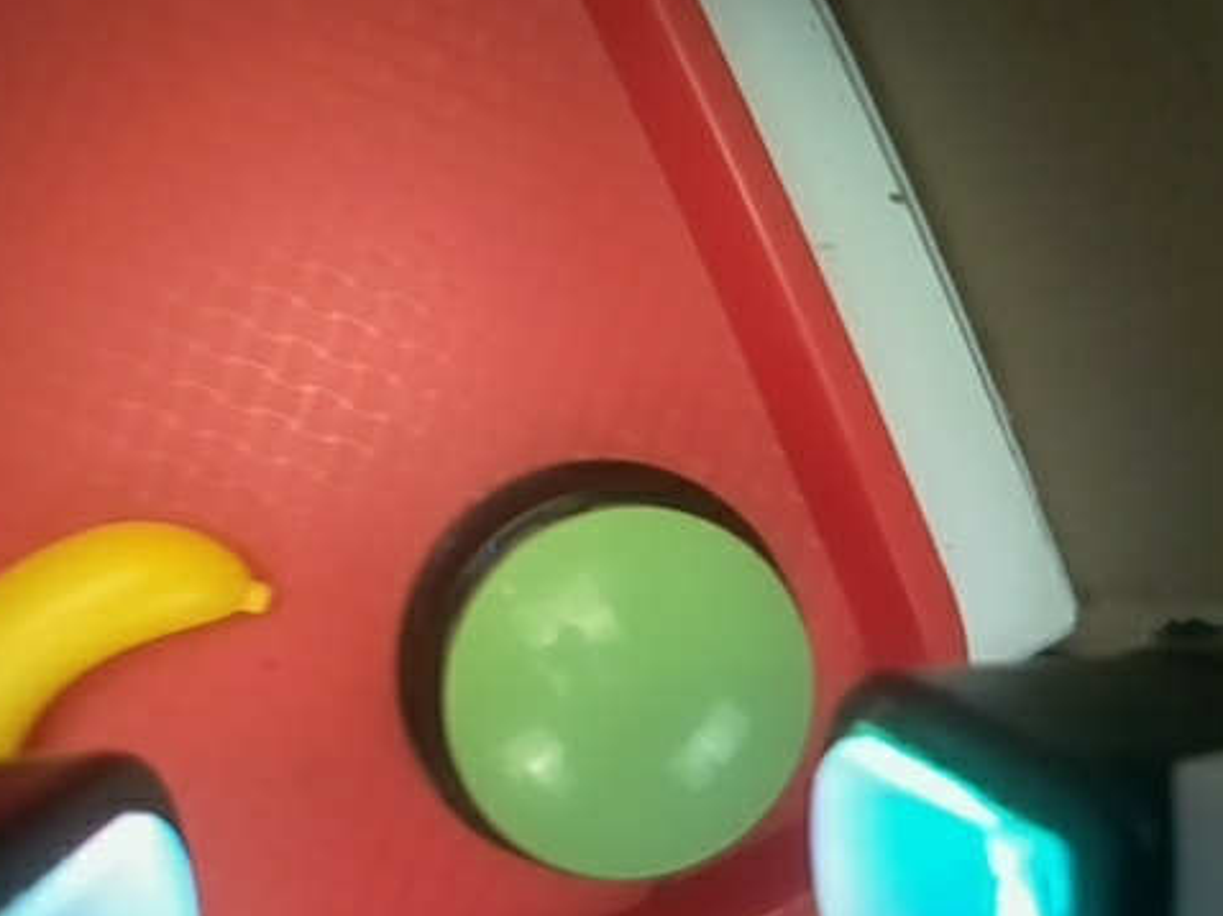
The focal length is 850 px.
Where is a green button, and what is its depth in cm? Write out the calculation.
Pixel: (628, 669)
Endpoints: (628, 507), (628, 878)
Size in the image = 878 - 507 = 371 px
Physical size ~ 6.9 cm
Distance from the camera = focal length * physical size / size in the image = 850 * 6.9 / 371 = 15.8 cm
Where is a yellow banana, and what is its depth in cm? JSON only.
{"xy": [111, 587], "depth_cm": 15.4}
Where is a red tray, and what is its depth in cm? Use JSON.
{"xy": [310, 208], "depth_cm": 17.5}
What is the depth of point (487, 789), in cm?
15.0
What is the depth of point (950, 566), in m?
0.204
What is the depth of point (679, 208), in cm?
18.7
